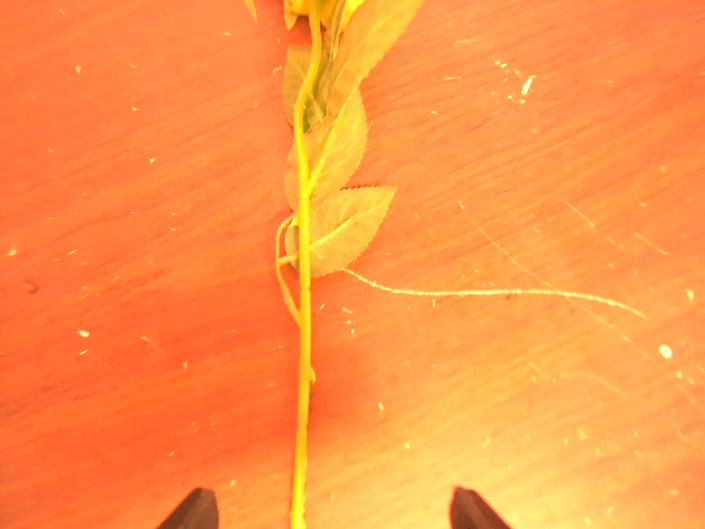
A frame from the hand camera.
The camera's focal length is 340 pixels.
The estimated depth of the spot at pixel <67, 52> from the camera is 0.177 m.
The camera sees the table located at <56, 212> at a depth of 0.157 m.
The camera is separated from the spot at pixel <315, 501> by 0.135 m.
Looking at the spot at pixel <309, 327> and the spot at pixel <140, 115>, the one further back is the spot at pixel <140, 115>.
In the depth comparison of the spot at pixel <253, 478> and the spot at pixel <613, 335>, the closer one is the spot at pixel <253, 478>.
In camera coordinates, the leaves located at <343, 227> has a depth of 0.155 m.
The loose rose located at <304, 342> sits 0.146 m from the camera.
